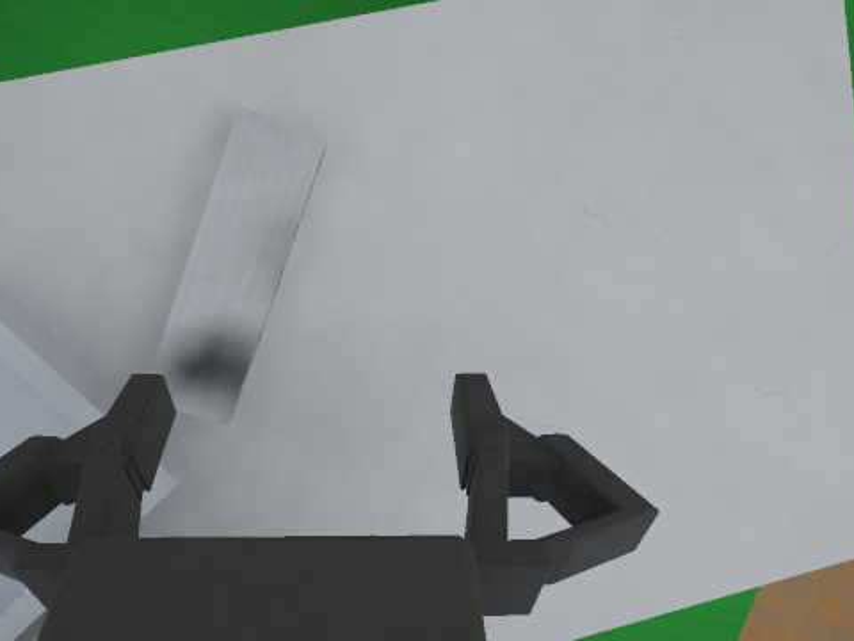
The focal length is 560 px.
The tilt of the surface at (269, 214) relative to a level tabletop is 0°.
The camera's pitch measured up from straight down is 13°.
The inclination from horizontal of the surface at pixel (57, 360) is 89°.
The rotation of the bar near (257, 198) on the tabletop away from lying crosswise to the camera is 69°.
